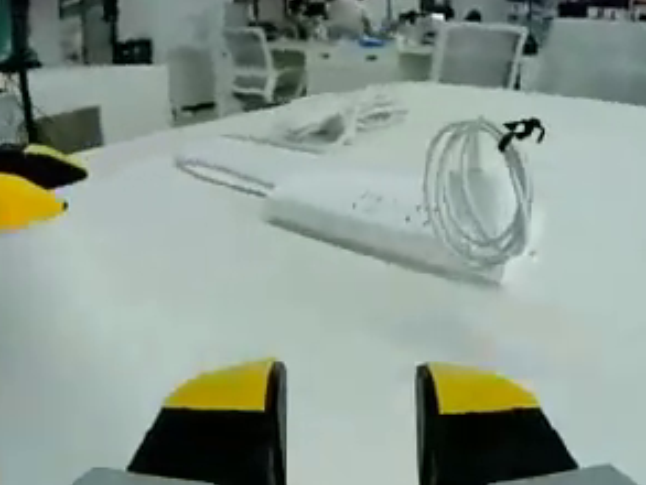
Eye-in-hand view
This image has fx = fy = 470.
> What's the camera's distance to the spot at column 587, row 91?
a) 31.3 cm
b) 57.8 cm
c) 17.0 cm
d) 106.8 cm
d
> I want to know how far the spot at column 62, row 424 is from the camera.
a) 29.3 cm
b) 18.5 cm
b
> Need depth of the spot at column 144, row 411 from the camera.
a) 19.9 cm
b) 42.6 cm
a
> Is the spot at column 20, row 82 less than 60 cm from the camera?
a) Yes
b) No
b
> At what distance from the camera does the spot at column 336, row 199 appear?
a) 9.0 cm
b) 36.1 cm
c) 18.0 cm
b
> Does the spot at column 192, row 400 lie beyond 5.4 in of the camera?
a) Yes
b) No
b
